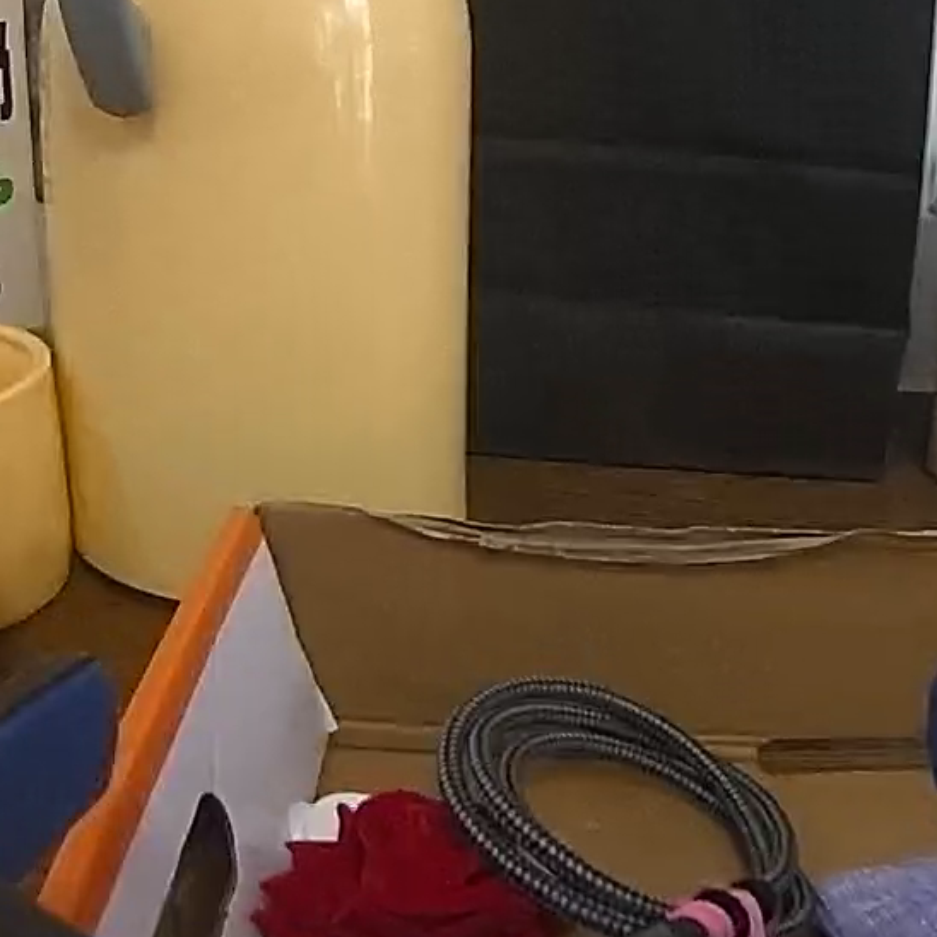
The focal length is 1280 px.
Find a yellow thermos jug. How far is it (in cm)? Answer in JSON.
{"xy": [262, 165], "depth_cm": 35.3}
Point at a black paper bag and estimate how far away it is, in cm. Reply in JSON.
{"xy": [689, 28], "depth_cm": 47.2}
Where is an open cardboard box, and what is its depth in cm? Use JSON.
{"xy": [826, 558], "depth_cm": 30.9}
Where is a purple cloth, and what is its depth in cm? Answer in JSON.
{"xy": [912, 908], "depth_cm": 24.3}
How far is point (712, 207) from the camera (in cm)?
48.9
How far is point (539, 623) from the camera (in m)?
0.316
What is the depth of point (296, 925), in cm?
23.6
